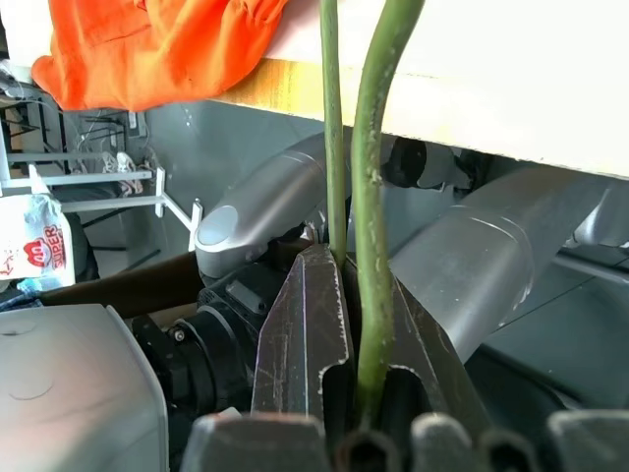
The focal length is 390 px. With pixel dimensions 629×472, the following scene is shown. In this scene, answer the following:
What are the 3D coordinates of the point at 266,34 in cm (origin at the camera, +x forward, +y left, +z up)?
(17.4, 2.0, 9.0)

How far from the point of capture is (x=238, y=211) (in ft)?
1.366

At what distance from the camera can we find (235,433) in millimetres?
44

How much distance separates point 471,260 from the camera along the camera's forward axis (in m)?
0.280

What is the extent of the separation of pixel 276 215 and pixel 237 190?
6.3cm

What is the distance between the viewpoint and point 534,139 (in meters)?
0.105

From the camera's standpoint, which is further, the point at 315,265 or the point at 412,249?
the point at 412,249

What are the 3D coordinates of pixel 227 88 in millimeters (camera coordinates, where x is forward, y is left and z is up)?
(201, 43, 76)

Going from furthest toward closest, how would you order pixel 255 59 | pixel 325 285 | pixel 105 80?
pixel 105 80 → pixel 255 59 → pixel 325 285

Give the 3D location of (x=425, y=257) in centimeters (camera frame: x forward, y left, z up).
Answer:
(29.0, -8.5, -1.6)

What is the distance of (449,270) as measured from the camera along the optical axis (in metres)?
0.277

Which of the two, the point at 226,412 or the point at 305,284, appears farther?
the point at 226,412

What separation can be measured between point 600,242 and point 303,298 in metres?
0.454

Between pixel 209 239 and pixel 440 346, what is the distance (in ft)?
1.201

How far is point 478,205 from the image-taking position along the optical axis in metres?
0.322

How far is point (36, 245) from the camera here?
4.438ft

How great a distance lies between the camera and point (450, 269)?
10.88 inches

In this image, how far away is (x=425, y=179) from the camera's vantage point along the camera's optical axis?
0.612 m

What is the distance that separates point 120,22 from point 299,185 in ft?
0.770

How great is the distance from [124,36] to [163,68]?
0.069m

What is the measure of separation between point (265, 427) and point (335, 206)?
0.052 metres

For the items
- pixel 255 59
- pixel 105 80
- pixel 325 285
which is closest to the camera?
pixel 325 285

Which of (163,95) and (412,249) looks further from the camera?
(412,249)
